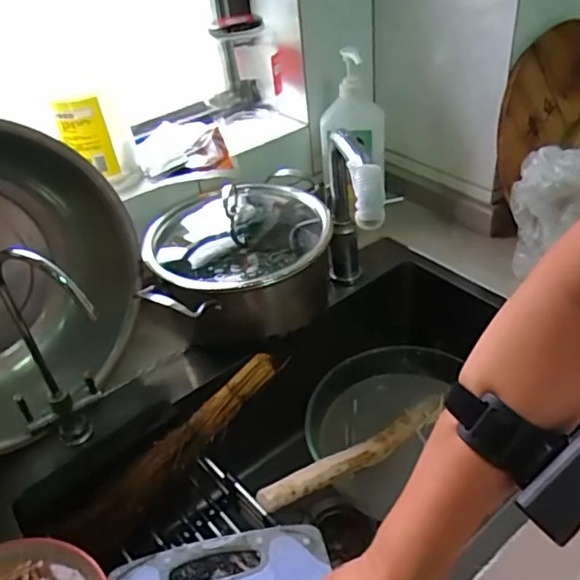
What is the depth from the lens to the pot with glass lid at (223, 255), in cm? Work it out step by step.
Edge pixels: (142, 261), (328, 261)
Actual span across the view ≈ 25.9 cm
Span in the image = 328 - 142 = 186 px
Focal length ≈ 560 px
Distance from the camera = focal length × actual span / span in the image = 560 × 25.9 / 186 = 78.0 cm
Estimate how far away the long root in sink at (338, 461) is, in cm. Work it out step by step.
Edge pixels: (260, 506), (442, 407)
Actual span across the view ≈ 26.1 cm
Span in the image = √((442 - 260)² + (506 - 407)²) = 207 px
Distance from the camera = focal length × actual span / span in the image = 560 × 26.1 / 207 = 70.6 cm
